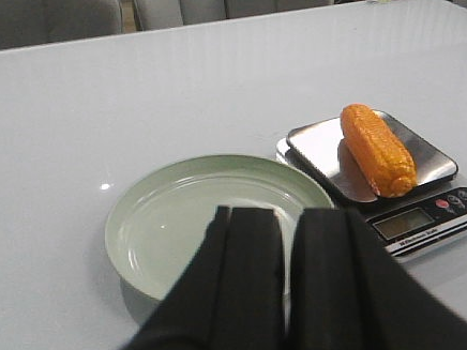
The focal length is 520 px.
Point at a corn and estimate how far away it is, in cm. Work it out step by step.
Position in the image: (385, 161)
Endpoints: (357, 161), (396, 138)
Apparent span = √((396 − 357)² + (161 − 138)²) = 45 px
True span ≈ 4.3 cm
Distance = focal length × true span ÷ apparent span = 520 × 4.3 ÷ 45 = 49.7 cm
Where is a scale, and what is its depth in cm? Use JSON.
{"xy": [436, 214], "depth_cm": 48.3}
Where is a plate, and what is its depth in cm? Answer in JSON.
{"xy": [155, 226], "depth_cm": 46.9}
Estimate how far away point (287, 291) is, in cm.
28.8
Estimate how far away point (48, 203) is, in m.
0.507
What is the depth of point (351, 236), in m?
0.102
